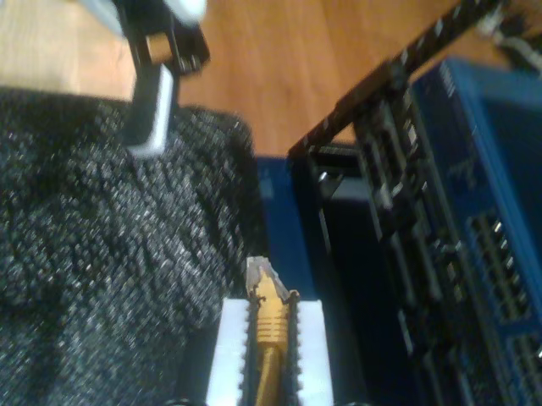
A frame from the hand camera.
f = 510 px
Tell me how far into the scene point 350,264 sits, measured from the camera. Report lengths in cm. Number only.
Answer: 60.3
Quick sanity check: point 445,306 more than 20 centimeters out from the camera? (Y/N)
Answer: Y.
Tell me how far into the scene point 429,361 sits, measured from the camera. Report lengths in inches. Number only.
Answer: 17.8
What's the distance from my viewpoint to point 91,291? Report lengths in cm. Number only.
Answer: 44.6
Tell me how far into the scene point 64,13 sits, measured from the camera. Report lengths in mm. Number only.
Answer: 636
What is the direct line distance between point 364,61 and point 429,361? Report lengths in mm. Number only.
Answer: 1828
